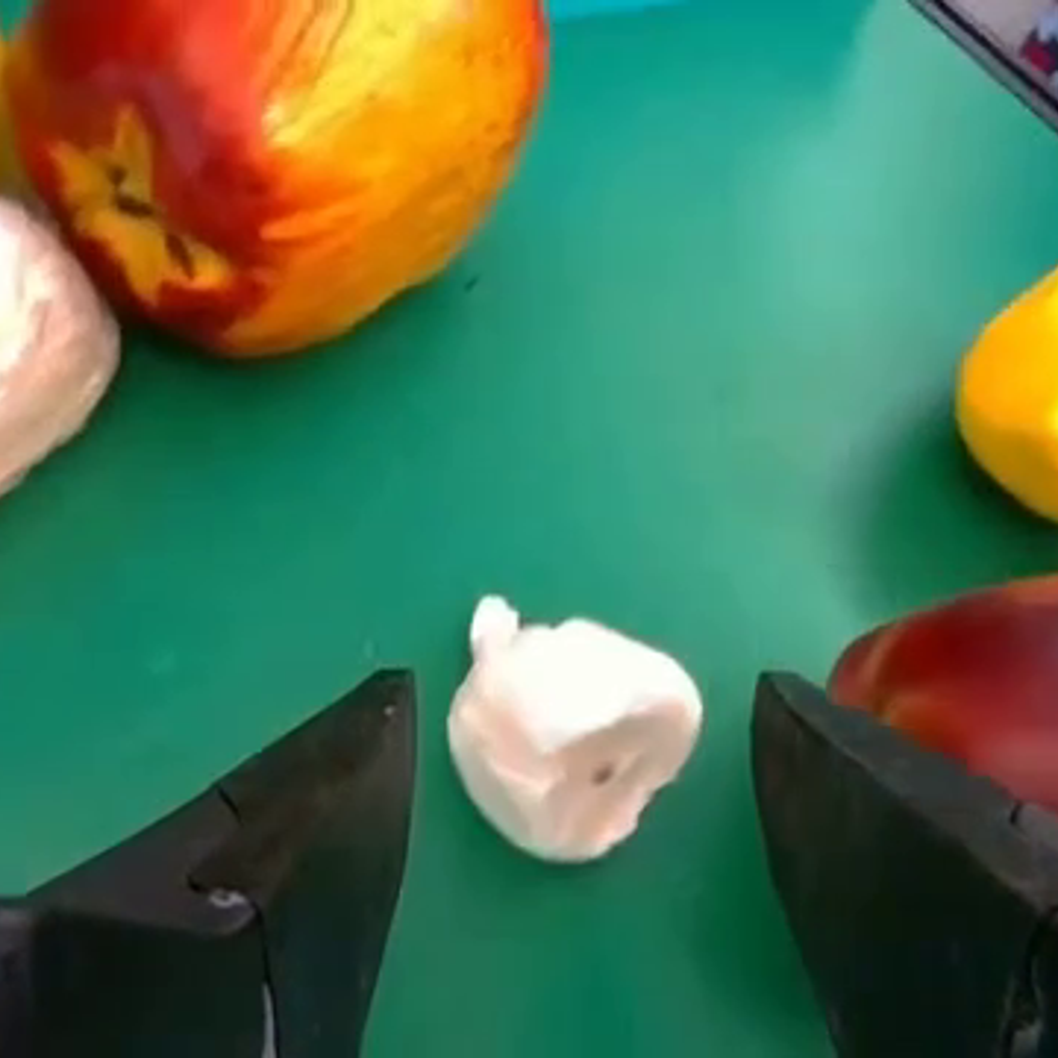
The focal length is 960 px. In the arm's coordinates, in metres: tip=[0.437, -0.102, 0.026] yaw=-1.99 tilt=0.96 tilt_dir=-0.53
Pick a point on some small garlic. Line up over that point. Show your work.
Small garlic: pixel (568, 733)
Spot straight below the gripper: (573, 742)
Error right in the image ~ 0.000 m
Error up in the image ~ 0.001 m
Image right, in the arm's axes = (cos(yaw), sin(yaw)) = (cos(-1.99), sin(-1.99)) = (-0.407, -0.913)
Image up, in the arm's axes = (-sin(yaw), cos(yaw)) = (0.913, -0.407)
Move = error right * image right + error up * image up = 0.000 * (-0.407, -0.913) + 0.001 * (0.913, -0.407) = (0.001, 0.000) m
New position = tip + move = (0.437, -0.102) + (0.001, 0.000) = (0.438, -0.102) m
Distance to move = sqrt(0.001**2 + 0.000**2) = 0.001 m
Lined up before the move (within 0.02 m)? 0.001 < 0.02, so yes
